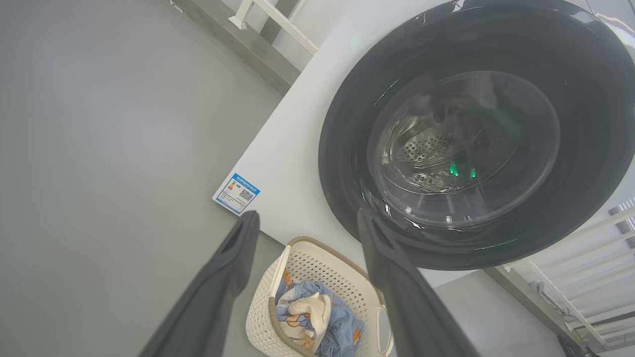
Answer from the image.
Which would the camera see as farther away: pixel x=250, y=100 or pixel x=216, y=235? Tell me briefly.
Pixel x=250, y=100, by depth.

I need to know: is pixel x=550, y=164 over 0.2 m from the camera?
Yep.

What's the 3D distance pixel x=217, y=12 to pixel x=550, y=164? Tell me briefly.
That's roughly 1.298 m.

So how far is pixel x=173, y=113 from pixel x=384, y=325? Tell me briefly.
It comes to 0.756 m.

Tell me the distance from the viewpoint to pixel x=335, y=108. Tell me briefly.
Approximately 0.390 m.

What's the distance from my viewpoint to pixel x=217, y=12? Tell me briefly.
It's 1.100 m away.

